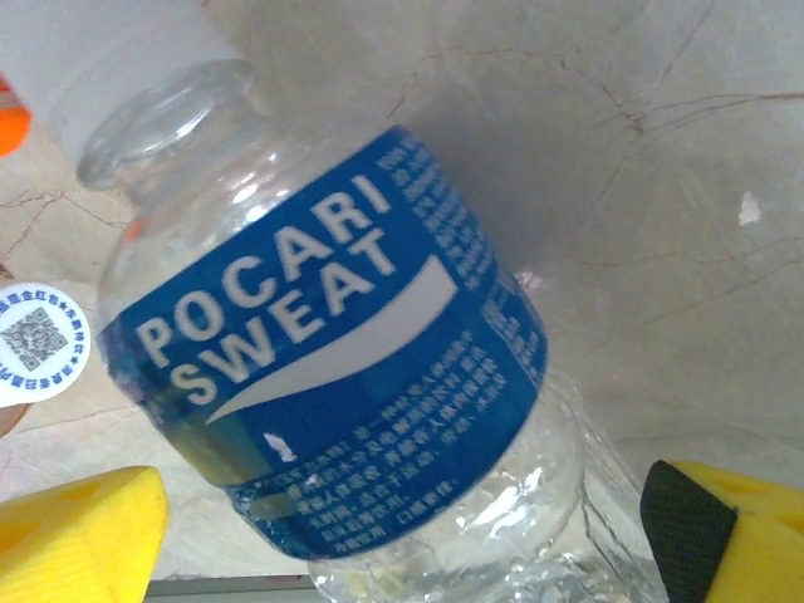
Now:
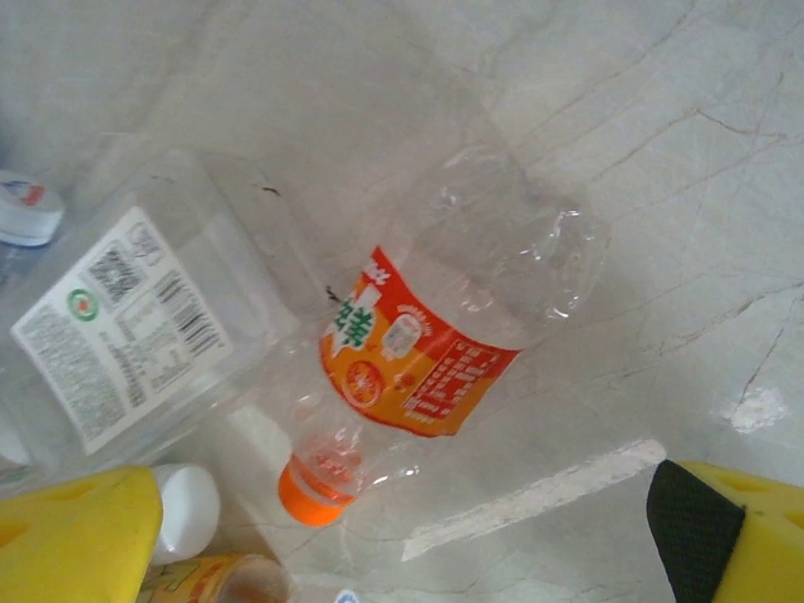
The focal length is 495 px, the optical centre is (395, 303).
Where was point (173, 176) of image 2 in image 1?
out of view
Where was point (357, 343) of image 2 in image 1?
out of view
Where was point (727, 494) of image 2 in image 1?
on the gripper
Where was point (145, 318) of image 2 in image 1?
out of view
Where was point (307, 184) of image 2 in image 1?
out of view
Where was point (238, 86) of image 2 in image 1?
out of view
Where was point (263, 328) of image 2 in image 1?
out of view
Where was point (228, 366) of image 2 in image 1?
out of view
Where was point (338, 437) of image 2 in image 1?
out of view
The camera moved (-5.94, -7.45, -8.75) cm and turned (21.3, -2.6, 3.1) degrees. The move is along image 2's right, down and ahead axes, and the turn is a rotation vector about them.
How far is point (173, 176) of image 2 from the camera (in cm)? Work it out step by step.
Match in image 1: out of view, so can't triangulate
Depth by eye ≈ 15.9 cm
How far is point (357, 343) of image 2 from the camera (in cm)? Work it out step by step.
Match in image 1: out of view, so can't triangulate
Depth by eye ≈ 15.2 cm
